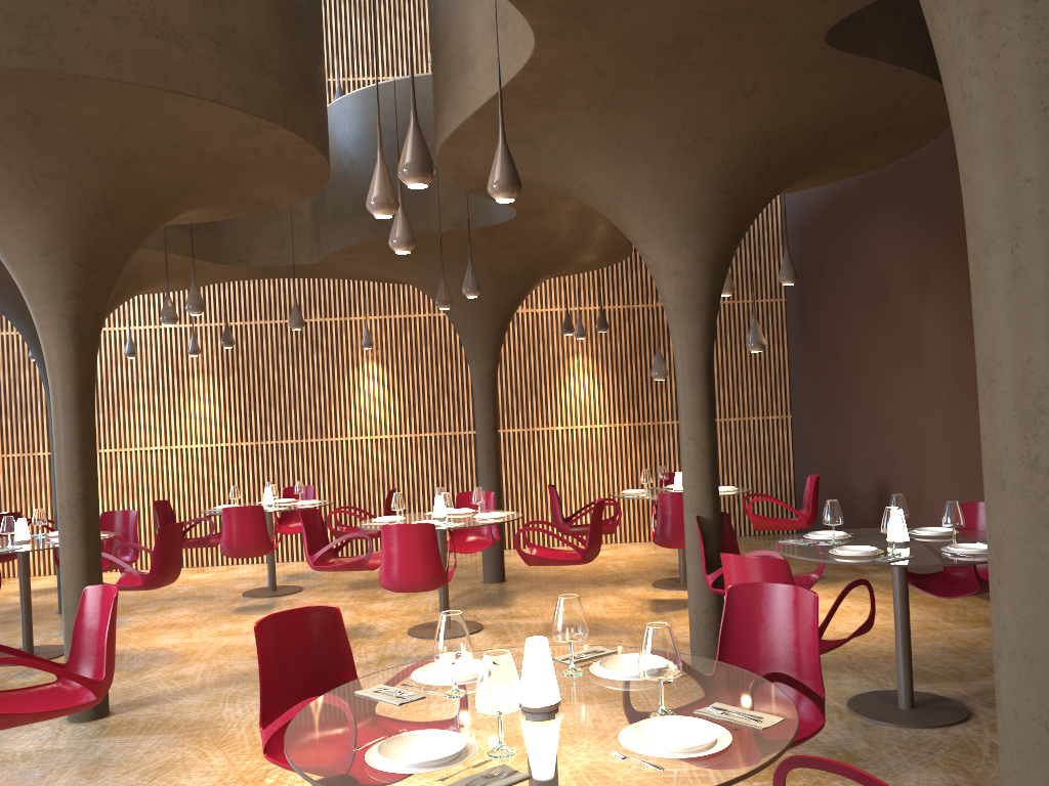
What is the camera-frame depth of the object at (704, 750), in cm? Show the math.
Edges: (619, 743), (732, 736)
True size across the line of sight ≈ 33.3 cm
Size in pixels = √((732 - 619)² + (743 - 736)²) = 113 px
Focal length ≈ 910 px
Distance = focal length · true size / size in pixels = 910 · 33.3 / 113 = 268.2 cm
